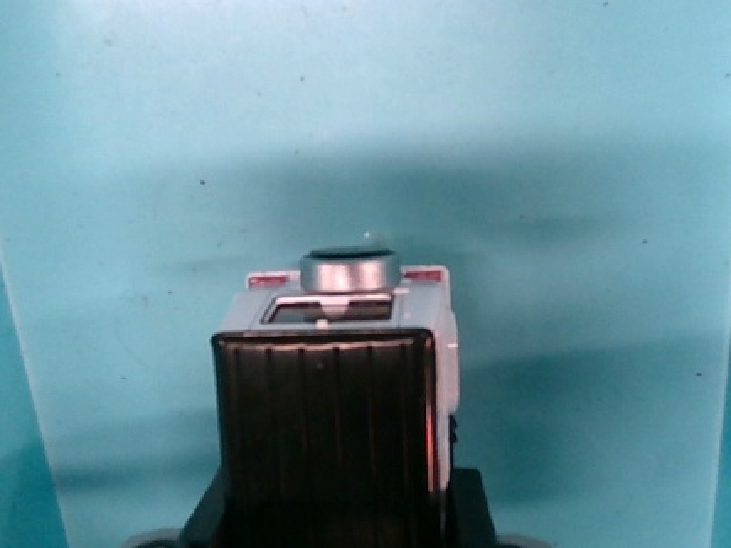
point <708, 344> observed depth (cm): 19.4
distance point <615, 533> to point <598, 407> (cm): 4.8
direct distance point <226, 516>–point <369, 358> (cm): 4.7
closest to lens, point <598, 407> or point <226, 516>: point <226, 516>
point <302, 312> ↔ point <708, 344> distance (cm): 13.2
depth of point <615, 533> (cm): 21.3
